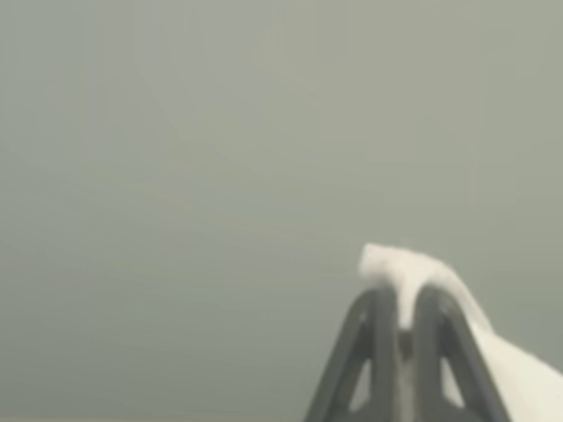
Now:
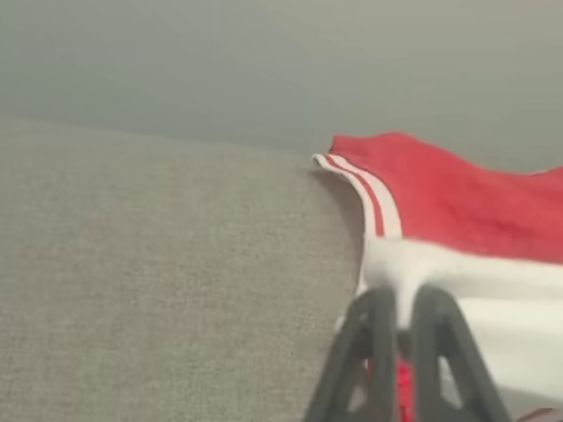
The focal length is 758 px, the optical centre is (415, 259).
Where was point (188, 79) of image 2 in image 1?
[179, 328]
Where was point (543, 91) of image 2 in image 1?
[525, 308]
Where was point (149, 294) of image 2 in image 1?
out of view
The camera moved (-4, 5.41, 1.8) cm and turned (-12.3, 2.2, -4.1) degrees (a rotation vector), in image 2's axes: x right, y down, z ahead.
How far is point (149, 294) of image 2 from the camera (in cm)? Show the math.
Same point in image 1: out of view, so can't triangulate
Depth by eye ≈ 24.7 cm
